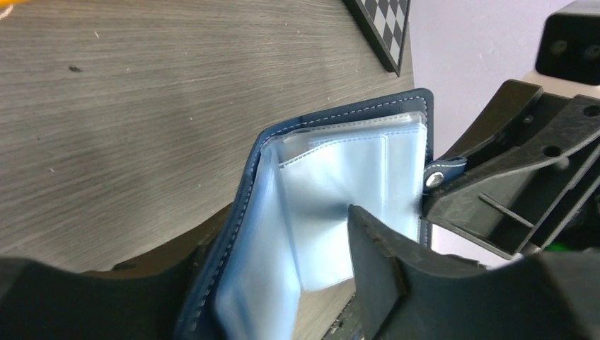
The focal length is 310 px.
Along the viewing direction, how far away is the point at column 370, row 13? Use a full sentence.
The range from the camera to the point at column 370, row 13 is 44.8 centimetres.
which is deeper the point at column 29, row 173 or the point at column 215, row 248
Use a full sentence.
Of the point at column 29, row 173 and the point at column 215, row 248, the more distant from the viewpoint is the point at column 29, row 173.
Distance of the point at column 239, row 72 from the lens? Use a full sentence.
The point at column 239, row 72 is at a depth of 27.6 centimetres.
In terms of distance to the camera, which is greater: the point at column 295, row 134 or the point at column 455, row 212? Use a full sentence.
Comparing the point at column 455, row 212 and the point at column 295, row 134, the more distant object is the point at column 455, row 212.
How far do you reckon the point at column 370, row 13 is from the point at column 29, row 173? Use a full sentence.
The segment joining the point at column 370, row 13 and the point at column 29, row 173 has a length of 44.6 centimetres.
